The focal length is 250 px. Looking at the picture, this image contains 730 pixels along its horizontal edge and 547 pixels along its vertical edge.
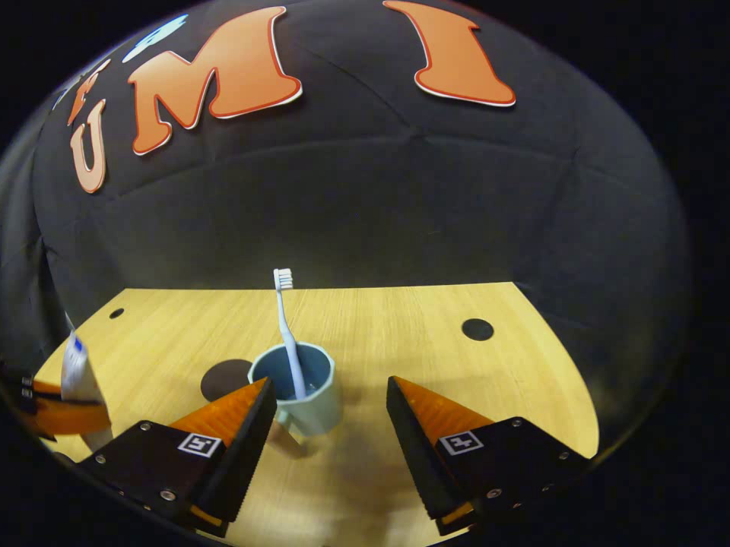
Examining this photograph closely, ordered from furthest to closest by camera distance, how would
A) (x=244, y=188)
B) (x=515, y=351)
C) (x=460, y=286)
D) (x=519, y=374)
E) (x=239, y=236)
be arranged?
(x=460, y=286) > (x=239, y=236) > (x=244, y=188) > (x=515, y=351) > (x=519, y=374)

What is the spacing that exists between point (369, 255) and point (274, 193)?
19.6 centimetres

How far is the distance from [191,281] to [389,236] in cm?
46.5

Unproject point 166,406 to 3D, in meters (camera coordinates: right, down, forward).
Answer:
(-0.264, 0.213, 0.204)

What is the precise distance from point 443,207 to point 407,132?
0.14m

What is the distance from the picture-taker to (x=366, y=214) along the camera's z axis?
0.37 metres

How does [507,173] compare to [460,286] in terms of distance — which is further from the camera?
[460,286]

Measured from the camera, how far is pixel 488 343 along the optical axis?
315mm

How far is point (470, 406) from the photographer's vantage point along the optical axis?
226mm

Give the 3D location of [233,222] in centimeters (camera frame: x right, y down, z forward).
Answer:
(-23.0, -10.6, 38.0)

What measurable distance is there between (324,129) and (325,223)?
0.17 metres

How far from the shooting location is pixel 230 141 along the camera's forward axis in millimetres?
287

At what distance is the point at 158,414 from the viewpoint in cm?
18.6

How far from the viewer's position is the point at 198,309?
0.42m

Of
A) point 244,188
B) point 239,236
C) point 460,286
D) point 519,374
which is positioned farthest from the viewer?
point 460,286

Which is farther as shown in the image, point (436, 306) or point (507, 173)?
point (436, 306)

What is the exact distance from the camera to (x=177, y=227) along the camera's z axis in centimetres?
38.3

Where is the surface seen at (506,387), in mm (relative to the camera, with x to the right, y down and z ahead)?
(188, 157, 241)

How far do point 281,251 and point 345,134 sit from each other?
25.1 centimetres

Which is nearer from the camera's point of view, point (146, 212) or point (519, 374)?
point (519, 374)

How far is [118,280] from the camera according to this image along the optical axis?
0.49 metres

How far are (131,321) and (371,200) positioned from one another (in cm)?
62.0

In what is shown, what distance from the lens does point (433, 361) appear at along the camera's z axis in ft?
0.98
